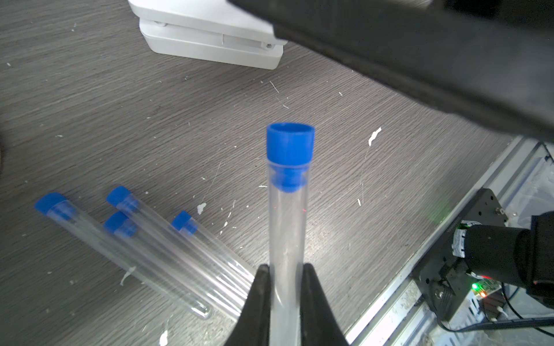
Right or left: which way to slide the gripper toward the blue stopper @ (183, 222)? left
Which way is the test tube @ (54, 206), left or right of the gripper jaws? left
Question for the scene: gripper goes 4 cm ahead in its facing direction — is the blue stopper @ (183, 222) still beyond it? True or false? true
